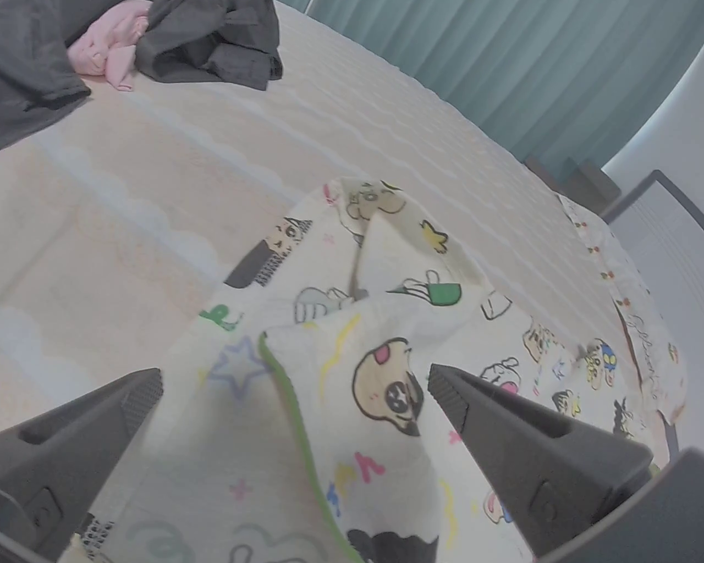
### At what distance from the camera does the point at x=67, y=318 appear?
around 7.3 cm

### Seen from the camera, which is farther off, the point at x=155, y=98 or the point at x=108, y=359?
the point at x=155, y=98

### Can you tell me whether the point at x=133, y=114 or the point at x=76, y=137 is closer to the camera?
the point at x=76, y=137

### From where this photo was taken, how far away is the point at x=210, y=183?
around 14.3 cm

### how far away is the point at x=58, y=258 from the camera in this shot
around 7.8 cm

### Can you measure the point at x=108, y=359 to the point at x=58, y=258?
around 4.9 cm

### Measure how far the point at x=155, y=98 and the point at x=67, y=318 are from each other.
around 17.6 cm

